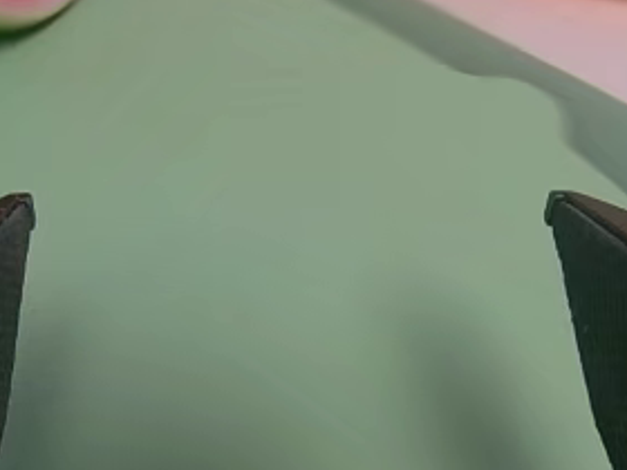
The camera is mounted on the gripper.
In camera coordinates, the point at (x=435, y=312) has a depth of 19 centimeters.
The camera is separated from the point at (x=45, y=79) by 26 centimeters.
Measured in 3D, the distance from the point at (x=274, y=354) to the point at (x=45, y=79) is 12 centimeters.
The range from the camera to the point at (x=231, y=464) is 17 centimeters.
